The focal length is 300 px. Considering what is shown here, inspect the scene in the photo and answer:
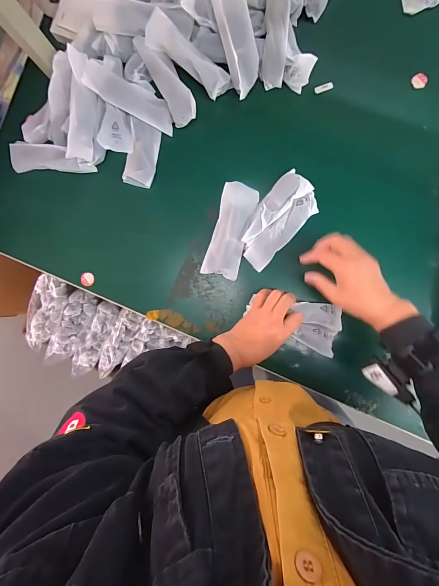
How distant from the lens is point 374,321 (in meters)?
0.39

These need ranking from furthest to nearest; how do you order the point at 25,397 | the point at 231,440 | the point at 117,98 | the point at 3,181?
the point at 25,397 → the point at 3,181 → the point at 117,98 → the point at 231,440

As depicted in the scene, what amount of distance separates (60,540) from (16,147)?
0.59 metres

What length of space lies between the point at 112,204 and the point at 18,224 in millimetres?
174

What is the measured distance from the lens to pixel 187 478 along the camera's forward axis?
0.621 feet

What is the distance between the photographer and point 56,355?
818 millimetres

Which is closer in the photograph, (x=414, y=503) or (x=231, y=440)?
(x=414, y=503)

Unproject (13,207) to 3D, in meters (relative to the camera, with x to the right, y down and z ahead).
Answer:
(-0.377, -0.157, 0.550)

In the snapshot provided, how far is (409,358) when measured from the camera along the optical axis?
1.164 ft

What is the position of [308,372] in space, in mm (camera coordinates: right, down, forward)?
(150, 134, 506)

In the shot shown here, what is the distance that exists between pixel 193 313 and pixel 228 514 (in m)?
0.36

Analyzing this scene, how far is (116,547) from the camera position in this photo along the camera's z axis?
0.16 metres

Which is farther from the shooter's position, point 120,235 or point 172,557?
point 120,235

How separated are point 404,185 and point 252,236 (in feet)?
1.03

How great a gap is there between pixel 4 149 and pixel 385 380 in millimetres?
714

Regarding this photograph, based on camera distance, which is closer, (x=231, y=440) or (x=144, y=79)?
(x=231, y=440)

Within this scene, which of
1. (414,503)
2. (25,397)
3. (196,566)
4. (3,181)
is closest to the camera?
(196,566)

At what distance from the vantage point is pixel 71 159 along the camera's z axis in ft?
1.66

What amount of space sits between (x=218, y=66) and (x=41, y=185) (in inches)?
14.39

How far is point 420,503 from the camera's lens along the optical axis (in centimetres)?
17.5

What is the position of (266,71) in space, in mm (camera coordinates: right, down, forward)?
(77, -363, 492)

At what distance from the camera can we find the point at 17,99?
1.829ft

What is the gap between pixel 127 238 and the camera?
23.09 inches
